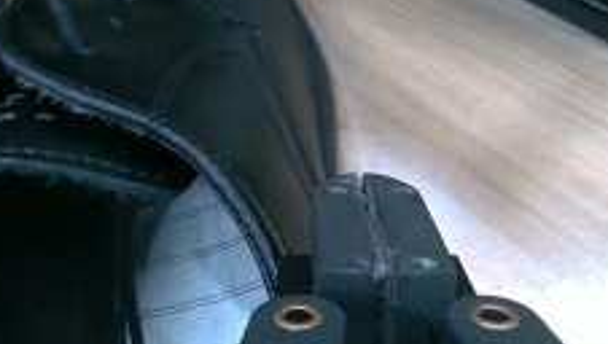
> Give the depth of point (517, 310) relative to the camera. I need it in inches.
Around 2.9 in.
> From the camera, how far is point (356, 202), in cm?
About 10.2 cm.
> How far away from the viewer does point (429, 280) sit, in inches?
Its depth is about 3.1 in.
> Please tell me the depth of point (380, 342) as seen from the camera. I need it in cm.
8.2 cm or so.
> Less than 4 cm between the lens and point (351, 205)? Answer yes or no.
no
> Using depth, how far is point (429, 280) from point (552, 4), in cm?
15.1 cm or so.
